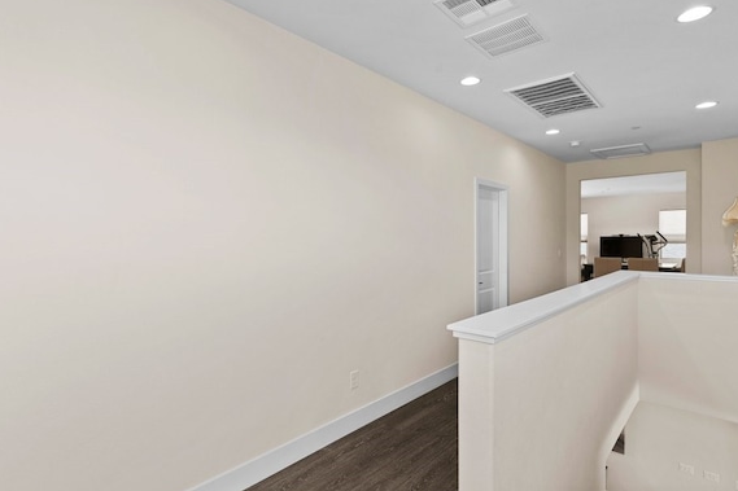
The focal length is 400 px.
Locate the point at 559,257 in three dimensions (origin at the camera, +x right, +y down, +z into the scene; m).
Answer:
(3.06, 0.18, 6.35)

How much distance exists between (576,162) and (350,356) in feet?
18.2

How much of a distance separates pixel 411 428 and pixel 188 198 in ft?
7.28

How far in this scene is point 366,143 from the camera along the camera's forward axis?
2.98 m

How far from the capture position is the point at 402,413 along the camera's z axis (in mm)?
3163

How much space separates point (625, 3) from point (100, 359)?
3.14m

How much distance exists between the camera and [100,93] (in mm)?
1684

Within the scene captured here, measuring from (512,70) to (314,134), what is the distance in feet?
5.29

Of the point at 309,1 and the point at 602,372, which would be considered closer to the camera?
the point at 309,1

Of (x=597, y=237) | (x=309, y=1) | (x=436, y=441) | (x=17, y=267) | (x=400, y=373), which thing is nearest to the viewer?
(x=17, y=267)

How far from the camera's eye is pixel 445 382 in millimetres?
3801

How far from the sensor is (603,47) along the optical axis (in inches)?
103

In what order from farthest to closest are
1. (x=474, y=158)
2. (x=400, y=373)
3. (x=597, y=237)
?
(x=597, y=237) > (x=474, y=158) > (x=400, y=373)

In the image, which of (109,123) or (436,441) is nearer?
(109,123)

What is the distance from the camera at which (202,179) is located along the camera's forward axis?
6.64 ft

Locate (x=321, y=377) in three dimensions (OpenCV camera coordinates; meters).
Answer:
(-0.32, 0.87, 2.62)

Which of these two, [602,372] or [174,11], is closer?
[174,11]

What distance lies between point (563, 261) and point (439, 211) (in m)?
3.78

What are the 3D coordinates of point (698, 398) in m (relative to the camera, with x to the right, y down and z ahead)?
(3.16, 1.47, 3.81)

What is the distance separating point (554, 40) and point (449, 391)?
9.51ft

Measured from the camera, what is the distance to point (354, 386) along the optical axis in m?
2.88

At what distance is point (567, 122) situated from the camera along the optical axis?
170 inches

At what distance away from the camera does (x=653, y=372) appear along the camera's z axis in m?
3.93
